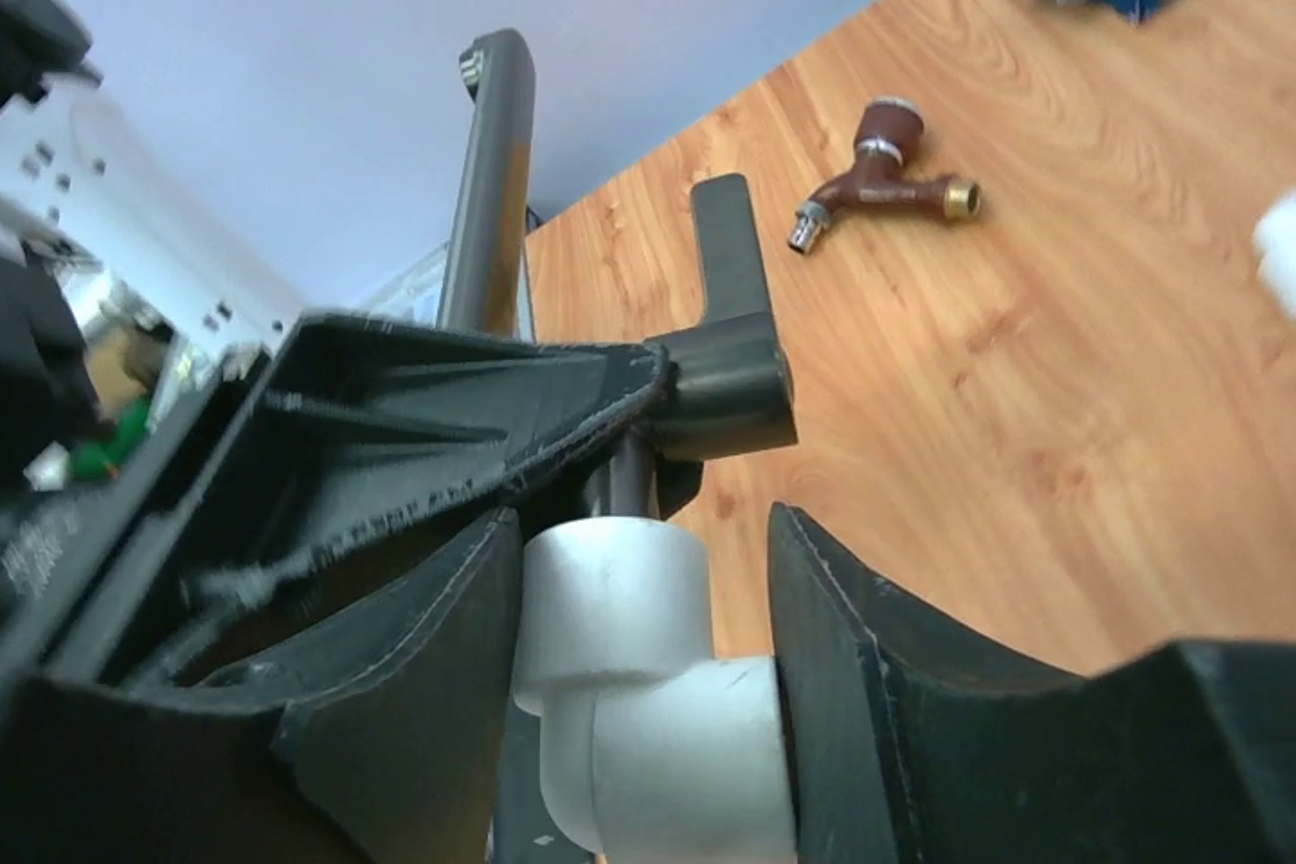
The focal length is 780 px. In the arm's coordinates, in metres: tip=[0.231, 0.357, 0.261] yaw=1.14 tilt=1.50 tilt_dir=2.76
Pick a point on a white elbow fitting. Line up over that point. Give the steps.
White elbow fitting: at (620, 603)
Where the gripper would land: (932, 759)
Gap right in the image ≈ 0.010 m (measured in the arm's xy plane; from this camera angle, the point appears left of the landing spot)
Gap up in the image ≈ -0.023 m (measured in the arm's xy plane; from this camera angle, the point appears above the landing spot)
Image right, in the arm's axes = (cos(yaw), sin(yaw)) = (cos(1.14), sin(1.14)) = (0.418, 0.909)
Image up, in the arm's axes = (-sin(yaw), cos(yaw)) = (-0.909, 0.418)
Move = gap right × image right + gap up × image up = 0.010 × (0.418, 0.909) + (-0.023) × (-0.909, 0.418) = (0.025, -0.001) m
Goal = tip + move = (0.231, 0.357) + (0.025, -0.001) = (0.256, 0.356) m
Length of the move = √(0.025² + (-0.001)²) = 0.025 m
Lined up to begin with (within 0.02 m)? 0.025 ≥ 0.02, so no
